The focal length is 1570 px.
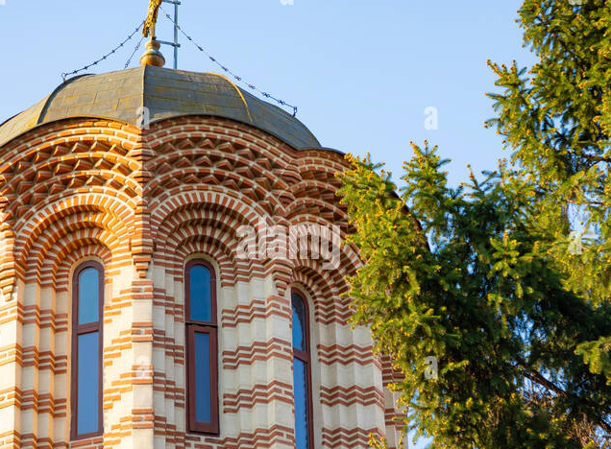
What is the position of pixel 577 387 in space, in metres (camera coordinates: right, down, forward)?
(2.71, 1.62, 15.56)

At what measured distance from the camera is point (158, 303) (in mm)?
22325

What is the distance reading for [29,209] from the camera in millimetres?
23016

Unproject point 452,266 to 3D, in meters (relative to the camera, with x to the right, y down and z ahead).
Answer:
(1.38, 0.40, 14.80)

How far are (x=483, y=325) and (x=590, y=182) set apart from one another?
3.05 m

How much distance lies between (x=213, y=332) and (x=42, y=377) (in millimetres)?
2534

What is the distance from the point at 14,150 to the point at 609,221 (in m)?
10.8

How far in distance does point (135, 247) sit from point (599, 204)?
8686 millimetres

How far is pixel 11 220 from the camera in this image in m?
23.0

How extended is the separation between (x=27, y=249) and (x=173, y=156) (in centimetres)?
253

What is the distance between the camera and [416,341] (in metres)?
14.3

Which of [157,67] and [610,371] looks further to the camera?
[157,67]

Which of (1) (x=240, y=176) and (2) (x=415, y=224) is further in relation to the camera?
(1) (x=240, y=176)

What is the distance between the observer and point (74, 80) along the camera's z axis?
25155mm

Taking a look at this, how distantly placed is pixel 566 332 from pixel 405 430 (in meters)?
1.86

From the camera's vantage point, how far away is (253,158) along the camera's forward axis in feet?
76.7

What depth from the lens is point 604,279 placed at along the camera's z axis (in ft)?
49.9

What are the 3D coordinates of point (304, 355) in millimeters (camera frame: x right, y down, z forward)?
(-21, 1955, 23300)

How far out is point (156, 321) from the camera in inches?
871

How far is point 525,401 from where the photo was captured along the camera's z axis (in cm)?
1551
